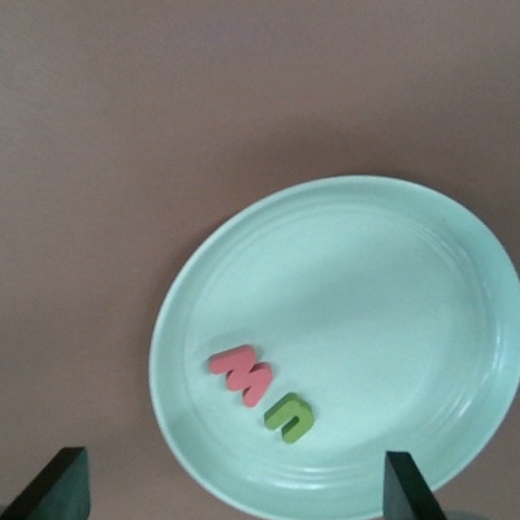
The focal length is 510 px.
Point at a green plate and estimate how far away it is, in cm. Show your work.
Pixel: (438, 289)
Endpoints: (161, 432), (513, 268)
Apparent size = sqrt((513 - 161)^2 + (432 - 268)^2) = 388 px
True size: about 19.4 cm
Distance = focal length * true size / apparent size = 510 * 19.4 / 388 = 25.5 cm
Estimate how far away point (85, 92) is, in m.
0.23
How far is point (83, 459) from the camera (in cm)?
14.8
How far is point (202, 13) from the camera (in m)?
0.22
